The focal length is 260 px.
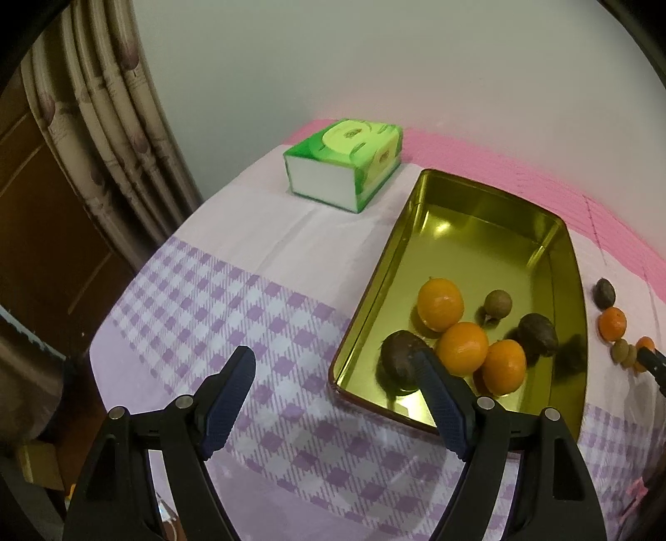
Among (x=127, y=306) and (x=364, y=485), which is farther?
(x=127, y=306)

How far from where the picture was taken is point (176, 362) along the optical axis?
189mm

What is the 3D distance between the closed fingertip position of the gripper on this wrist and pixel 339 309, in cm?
7.5

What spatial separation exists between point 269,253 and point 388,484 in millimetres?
226

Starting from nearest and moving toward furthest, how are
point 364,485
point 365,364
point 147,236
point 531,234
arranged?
point 364,485 → point 365,364 → point 531,234 → point 147,236

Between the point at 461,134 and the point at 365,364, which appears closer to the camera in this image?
the point at 365,364

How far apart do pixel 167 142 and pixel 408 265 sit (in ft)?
3.303

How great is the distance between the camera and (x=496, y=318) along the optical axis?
0.179 m

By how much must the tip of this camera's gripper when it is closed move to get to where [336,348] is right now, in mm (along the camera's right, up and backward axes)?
(2, -15, -55)

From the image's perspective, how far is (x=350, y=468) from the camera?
13.7cm

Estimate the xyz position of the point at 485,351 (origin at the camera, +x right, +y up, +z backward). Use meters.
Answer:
(0.100, -0.046, -0.145)

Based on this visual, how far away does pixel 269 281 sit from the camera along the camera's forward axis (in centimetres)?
22.7

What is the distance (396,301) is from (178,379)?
0.650ft

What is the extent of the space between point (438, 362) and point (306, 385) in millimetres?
107

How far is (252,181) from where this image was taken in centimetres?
33.8

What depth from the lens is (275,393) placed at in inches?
6.63

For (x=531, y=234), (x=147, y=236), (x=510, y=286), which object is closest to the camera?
(x=510, y=286)

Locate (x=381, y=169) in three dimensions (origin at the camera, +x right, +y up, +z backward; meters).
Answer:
(0.055, 0.131, -0.275)

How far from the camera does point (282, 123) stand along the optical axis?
1.728 feet

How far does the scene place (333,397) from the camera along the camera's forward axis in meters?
0.166

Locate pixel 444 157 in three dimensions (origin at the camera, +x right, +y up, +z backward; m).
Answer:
(0.172, 0.193, -0.339)

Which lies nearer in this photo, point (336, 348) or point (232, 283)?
point (336, 348)

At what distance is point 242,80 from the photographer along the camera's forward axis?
452mm

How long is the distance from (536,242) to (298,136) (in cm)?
42.7

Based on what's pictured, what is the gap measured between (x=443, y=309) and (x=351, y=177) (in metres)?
0.156

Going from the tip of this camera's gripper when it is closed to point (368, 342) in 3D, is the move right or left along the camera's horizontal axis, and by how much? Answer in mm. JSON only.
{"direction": "right", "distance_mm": 26}

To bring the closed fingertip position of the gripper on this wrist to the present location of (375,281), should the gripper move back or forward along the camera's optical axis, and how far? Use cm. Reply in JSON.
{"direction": "forward", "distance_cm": 3.6}
